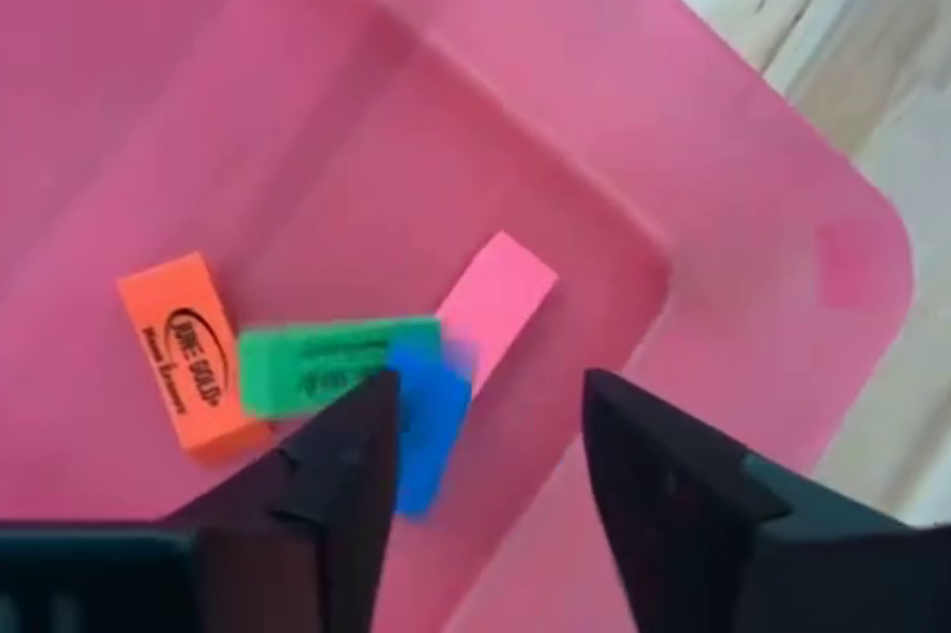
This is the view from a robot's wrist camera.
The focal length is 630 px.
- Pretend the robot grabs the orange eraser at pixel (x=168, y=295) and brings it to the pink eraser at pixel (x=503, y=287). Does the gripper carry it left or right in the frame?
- Right.
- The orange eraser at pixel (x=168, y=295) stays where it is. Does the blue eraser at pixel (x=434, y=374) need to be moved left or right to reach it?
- Left.
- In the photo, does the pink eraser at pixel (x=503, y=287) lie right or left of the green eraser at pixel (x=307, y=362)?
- Right.
